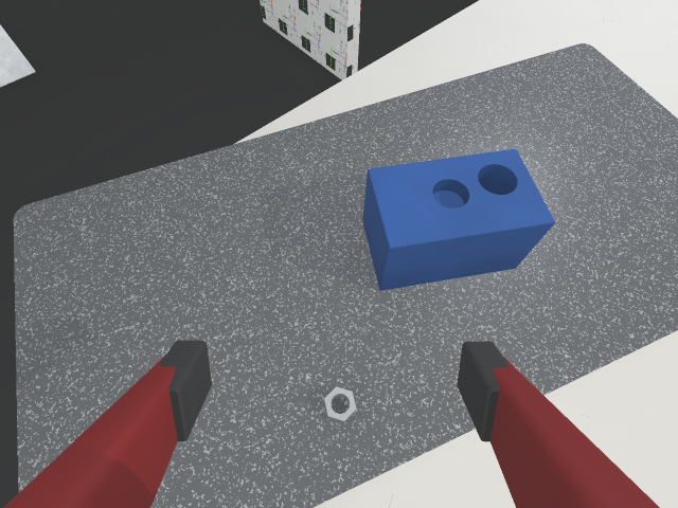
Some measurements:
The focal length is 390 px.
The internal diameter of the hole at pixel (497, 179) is 23mm.
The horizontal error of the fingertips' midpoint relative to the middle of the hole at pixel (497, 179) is 157mm.
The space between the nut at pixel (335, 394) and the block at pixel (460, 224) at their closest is 68mm.
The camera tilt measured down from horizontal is 61 deg.
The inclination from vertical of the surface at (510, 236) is 0 deg.
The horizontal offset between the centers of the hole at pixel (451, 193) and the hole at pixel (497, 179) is 31mm.
